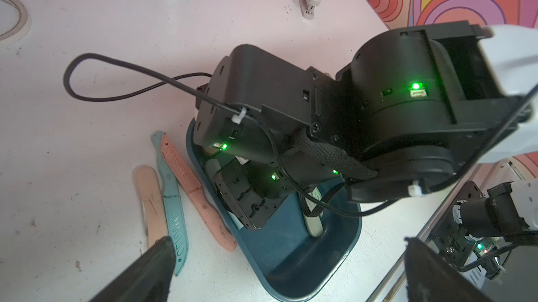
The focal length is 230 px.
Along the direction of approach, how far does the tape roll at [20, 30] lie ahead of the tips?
about 260 mm
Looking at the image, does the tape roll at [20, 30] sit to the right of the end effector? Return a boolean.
false
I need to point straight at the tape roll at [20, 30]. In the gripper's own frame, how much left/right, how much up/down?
351 mm to the left; 49 mm up
